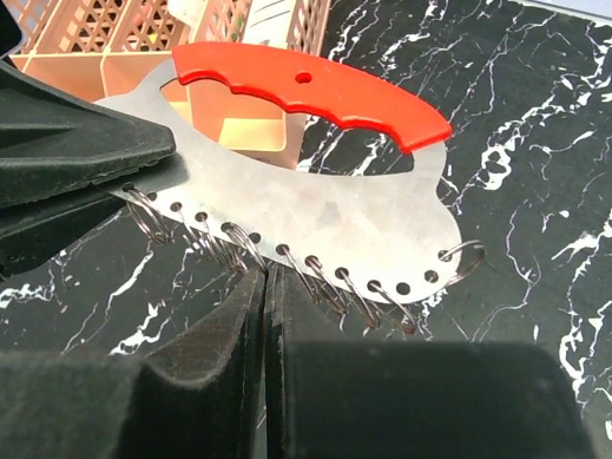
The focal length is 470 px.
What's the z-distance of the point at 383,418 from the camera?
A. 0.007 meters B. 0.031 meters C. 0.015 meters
B. 0.031 meters
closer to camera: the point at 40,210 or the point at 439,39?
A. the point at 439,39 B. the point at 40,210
B. the point at 40,210
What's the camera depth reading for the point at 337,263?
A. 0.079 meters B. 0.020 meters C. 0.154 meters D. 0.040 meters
C. 0.154 meters
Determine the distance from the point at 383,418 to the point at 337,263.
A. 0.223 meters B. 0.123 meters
B. 0.123 meters
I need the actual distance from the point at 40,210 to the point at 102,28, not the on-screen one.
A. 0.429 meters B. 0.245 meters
A. 0.429 meters
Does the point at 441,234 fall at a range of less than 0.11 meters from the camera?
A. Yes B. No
B. No
